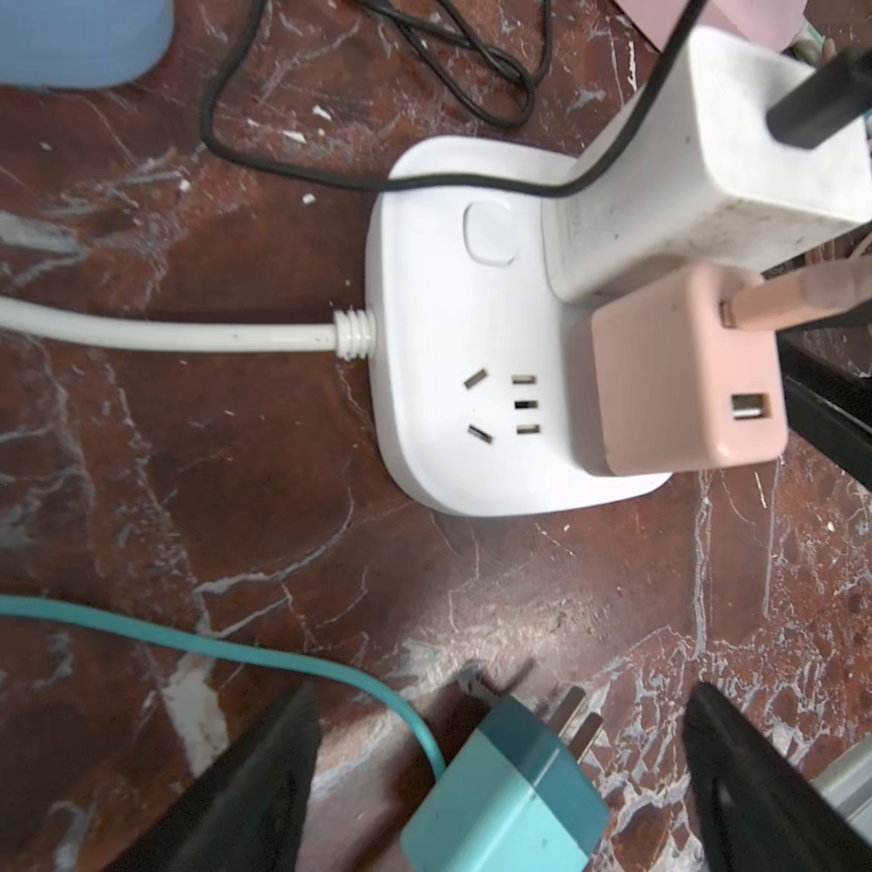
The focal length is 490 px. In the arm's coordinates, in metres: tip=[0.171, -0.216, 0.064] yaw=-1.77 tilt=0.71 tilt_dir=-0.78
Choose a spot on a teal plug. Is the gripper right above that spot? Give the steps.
Teal plug: pixel (511, 812)
Going straight down, the gripper lands at: (411, 637)
Gap right in the image ≈ 0.017 m
Gap up in the image ≈ -0.034 m
Image right, in the arm's axes = (cos(yaw), sin(yaw)) = (cos(-1.77), sin(-1.77)) = (-0.198, -0.980)
Image up, in the arm's axes = (-sin(yaw), cos(yaw)) = (0.980, -0.198)
Move = gap right × image right + gap up × image up = 0.017 × (-0.198, -0.980) + (-0.034) × (0.980, -0.198) = (-0.037, -0.010) m
Target = tip + move = (0.171, -0.216) + (-0.037, -0.010) = (0.134, -0.226) m
Length of the move = √((-0.037)² + (-0.010)²) = 0.038 m
Lined up (within 0.02 m)? 0.038 ≥ 0.02, so no
